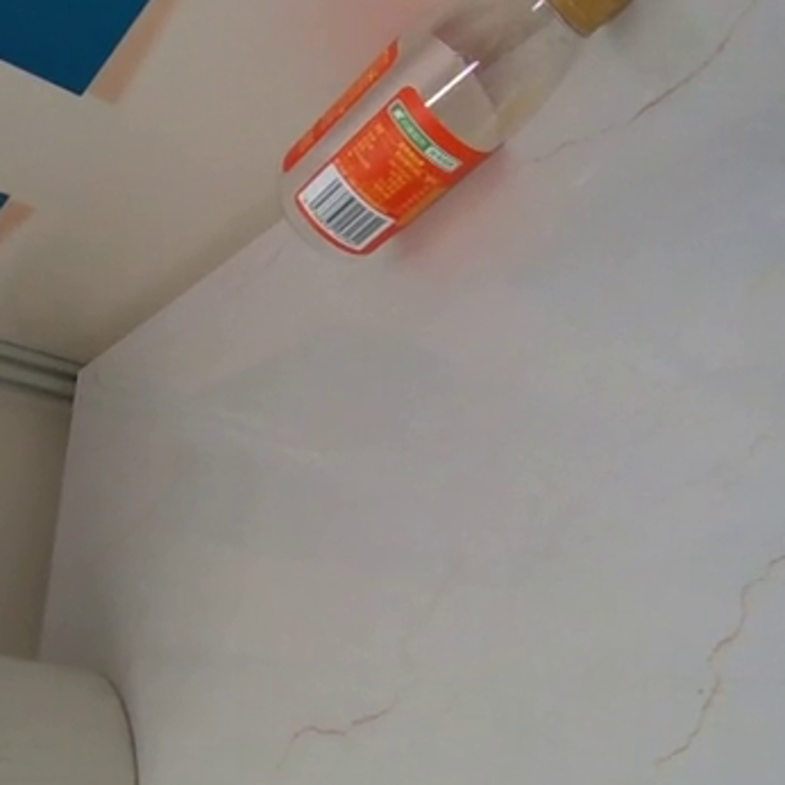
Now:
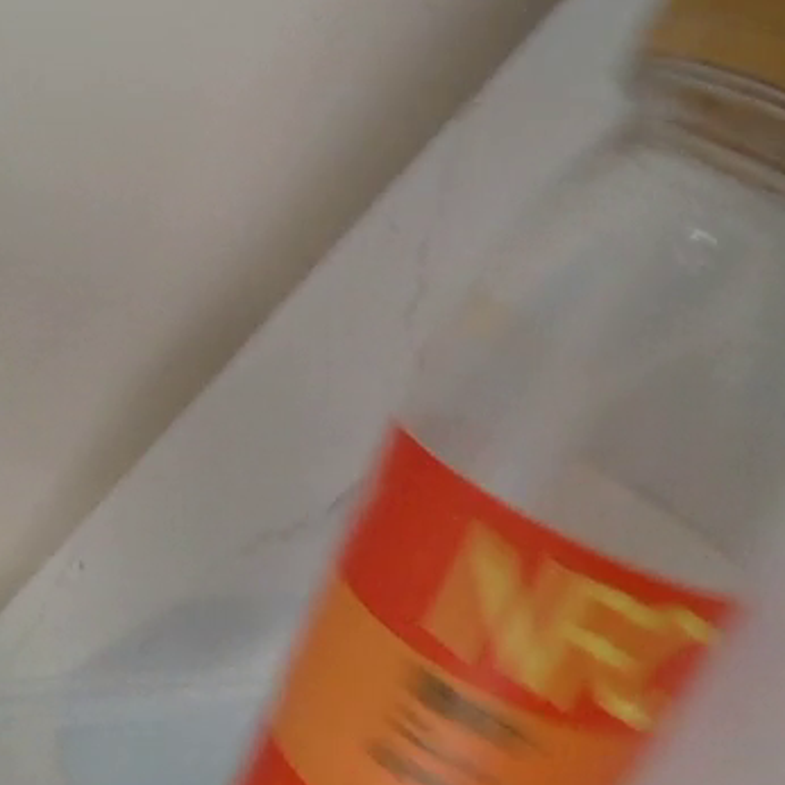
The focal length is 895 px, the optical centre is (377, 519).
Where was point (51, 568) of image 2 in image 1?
hidden
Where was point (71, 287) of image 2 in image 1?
out of view
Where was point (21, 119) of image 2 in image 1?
out of view
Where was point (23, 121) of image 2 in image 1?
out of view
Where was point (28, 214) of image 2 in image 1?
out of view
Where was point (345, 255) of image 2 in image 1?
out of view
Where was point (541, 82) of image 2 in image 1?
out of view
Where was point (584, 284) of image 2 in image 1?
out of view
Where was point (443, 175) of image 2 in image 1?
out of view
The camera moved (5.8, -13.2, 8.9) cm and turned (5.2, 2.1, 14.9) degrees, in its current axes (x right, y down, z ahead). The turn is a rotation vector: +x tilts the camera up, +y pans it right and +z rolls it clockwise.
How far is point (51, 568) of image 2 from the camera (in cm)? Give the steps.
Match in image 1: hidden, so can't triangulate
Depth by eye ≈ 42.8 cm
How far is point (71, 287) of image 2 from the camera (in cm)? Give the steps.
Match in image 1: out of view, so can't triangulate
Depth by eye ≈ 24.9 cm
